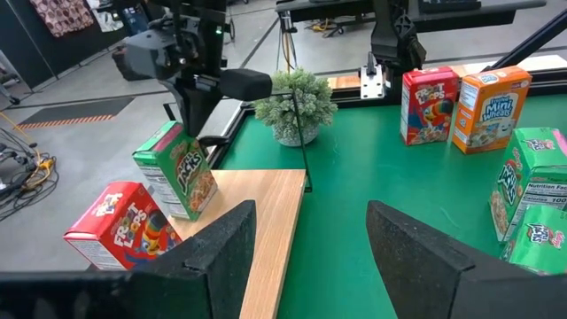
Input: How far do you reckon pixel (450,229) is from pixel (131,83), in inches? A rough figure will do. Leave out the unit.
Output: 164
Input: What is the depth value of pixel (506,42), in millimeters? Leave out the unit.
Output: 2809
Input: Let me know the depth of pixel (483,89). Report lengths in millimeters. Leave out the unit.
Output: 401
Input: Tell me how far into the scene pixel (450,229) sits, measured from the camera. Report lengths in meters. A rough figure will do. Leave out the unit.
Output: 0.37
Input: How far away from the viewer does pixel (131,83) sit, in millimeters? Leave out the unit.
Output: 3722
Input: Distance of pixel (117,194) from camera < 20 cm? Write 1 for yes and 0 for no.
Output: 0
